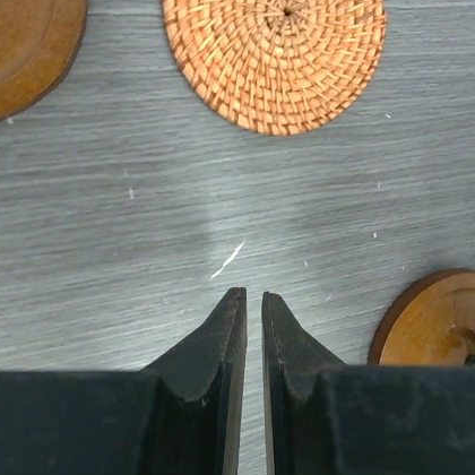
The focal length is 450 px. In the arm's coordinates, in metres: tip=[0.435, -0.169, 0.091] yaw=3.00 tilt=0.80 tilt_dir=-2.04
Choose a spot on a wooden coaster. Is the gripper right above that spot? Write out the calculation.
Wooden coaster: at (452, 311)
Going straight down, the gripper lands at: (206, 263)
Error right in the picture ≈ 0.144 m
Error up in the picture ≈ -0.034 m
Picture right, in the arm's axes = (cos(yaw), sin(yaw)) = (cos(3.00), sin(3.00)) = (-0.990, 0.141)
Picture up, in the arm's axes = (-sin(yaw), cos(yaw)) = (-0.141, -0.990)
Move = error right · picture right + error up · picture up = 0.144 · (-0.990, 0.141) + (-0.034) · (-0.141, -0.990) = (-0.138, 0.054) m
New position = tip + move = (0.435, -0.169) + (-0.138, 0.054) = (0.297, -0.115) m
Distance to move = √((-0.138)² + 0.054²) = 0.148 m
Lined up (within 0.02 m)? 0.148 ≥ 0.02, so no
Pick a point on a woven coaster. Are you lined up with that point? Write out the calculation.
Woven coaster: at (278, 51)
Going straight down, the gripper lands at: (206, 263)
Error right in the picture ≈ 0.031 m
Error up in the picture ≈ 0.099 m
Picture right, in the arm's axes = (cos(yaw), sin(yaw)) = (cos(3.00), sin(3.00)) = (-0.990, 0.141)
Picture up, in the arm's axes = (-sin(yaw), cos(yaw)) = (-0.141, -0.990)
Move = error right · picture right + error up · picture up = 0.031 · (-0.990, 0.141) + 0.099 · (-0.141, -0.990) = (-0.045, -0.094) m
New position = tip + move = (0.435, -0.169) + (-0.045, -0.094) = (0.390, -0.263) m
Distance to move = √((-0.045)² + (-0.094)²) = 0.104 m
Lined up (within 0.02 m)? 0.104 ≥ 0.02, so no
